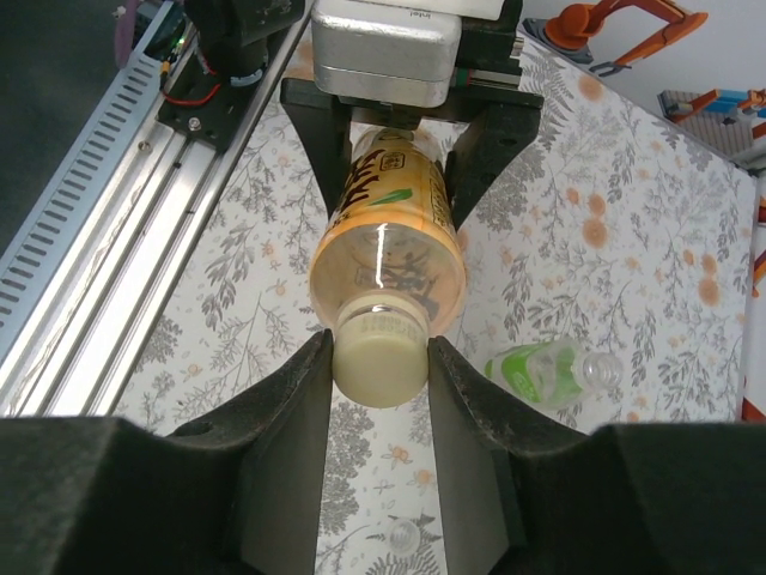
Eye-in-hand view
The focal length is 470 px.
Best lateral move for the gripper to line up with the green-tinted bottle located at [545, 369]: right.
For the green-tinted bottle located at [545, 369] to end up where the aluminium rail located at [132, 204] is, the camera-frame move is 374 mm left, 148 mm up and 24 mm forward.
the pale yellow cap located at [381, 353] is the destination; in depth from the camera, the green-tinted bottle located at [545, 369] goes closer
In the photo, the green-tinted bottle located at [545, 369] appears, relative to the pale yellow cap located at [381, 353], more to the right.
